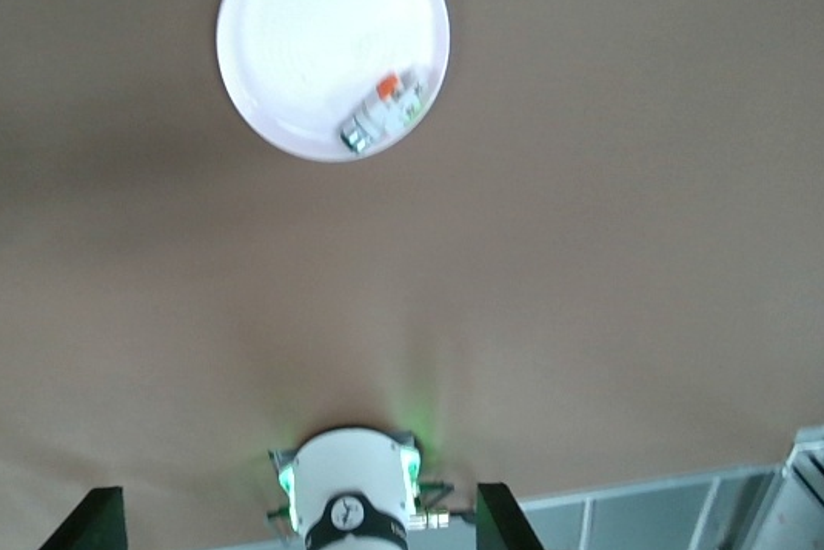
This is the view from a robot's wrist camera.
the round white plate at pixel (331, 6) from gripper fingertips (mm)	411
